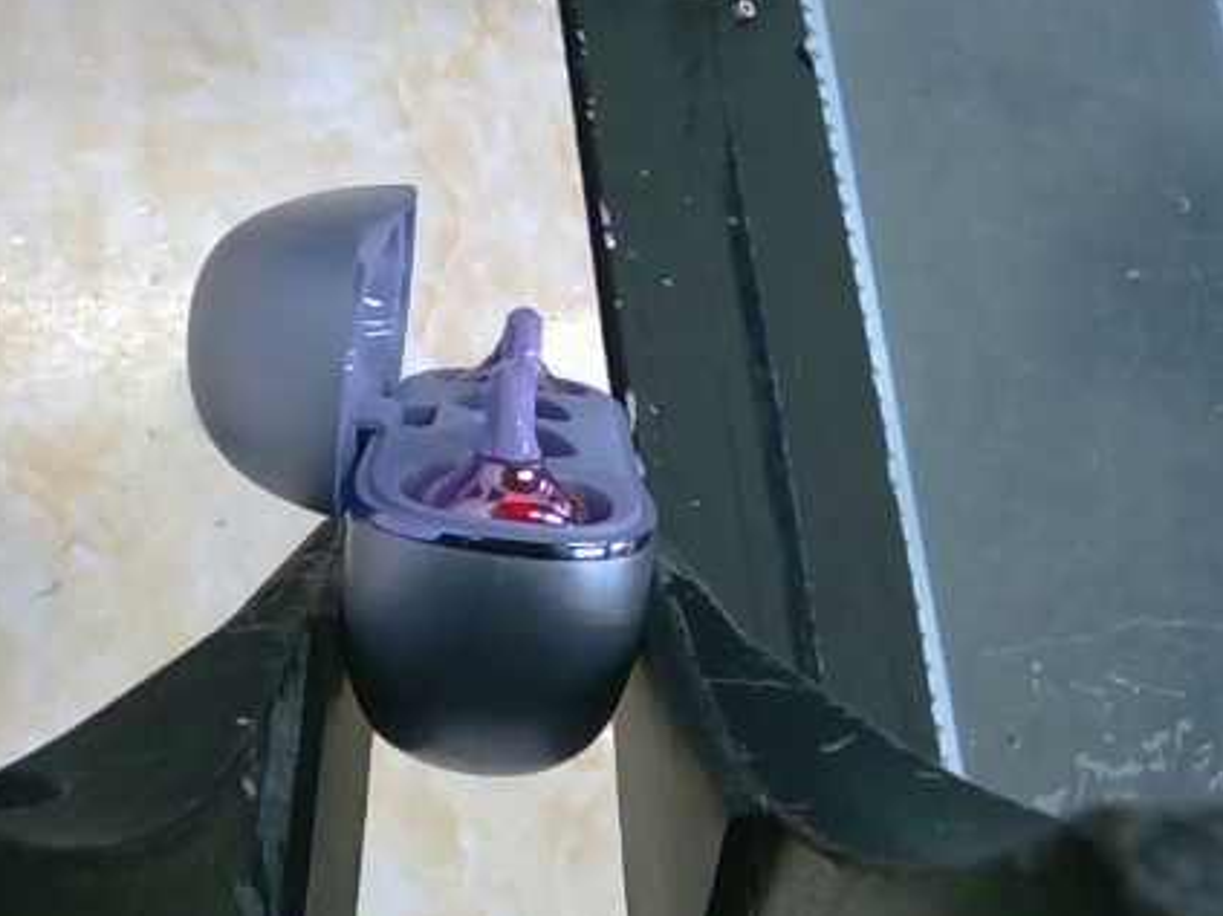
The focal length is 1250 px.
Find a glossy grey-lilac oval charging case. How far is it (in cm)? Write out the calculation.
Location: (490, 605)
Opposite edges: (292, 201), (593, 738)
Span in the image = √((593 − 292)² + (738 − 201)²) = 616 px
Real span ≈ 5.4 cm
Distance from the camera = focal length × real span / span in the image = 1250 × 5.4 / 616 = 11.0 cm
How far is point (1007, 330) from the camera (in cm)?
52.0
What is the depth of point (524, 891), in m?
0.34
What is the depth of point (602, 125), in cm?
43.1
